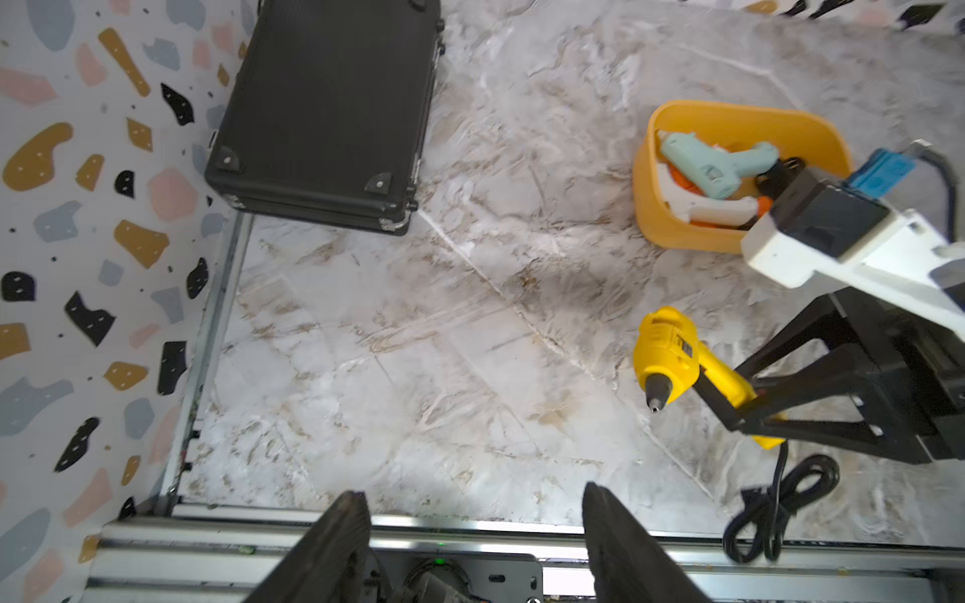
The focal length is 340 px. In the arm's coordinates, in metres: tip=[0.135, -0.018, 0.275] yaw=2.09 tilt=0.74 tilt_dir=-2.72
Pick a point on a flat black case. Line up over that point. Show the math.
Flat black case: pixel (323, 104)
Where the gripper would land: (455, 439)
Error right in the picture ≈ -0.149 m
Error up in the picture ≈ 0.328 m
Picture right, in the arm's axes = (cos(yaw), sin(yaw)) = (cos(2.09), sin(2.09)) = (-0.496, 0.868)
Picture up, in the arm's axes = (-sin(yaw), cos(yaw)) = (-0.868, -0.496)
Move = error right · picture right + error up · picture up = -0.149 · (-0.496, 0.868) + 0.328 · (-0.868, -0.496) = (-0.211, -0.292) m
New position = tip + move = (0.135, -0.018) + (-0.211, -0.292) = (-0.076, -0.310) m
Distance to move = √((-0.211)² + (-0.292)²) = 0.360 m
Lined up already (within 0.02 m)? 0.360 ≥ 0.02, so no
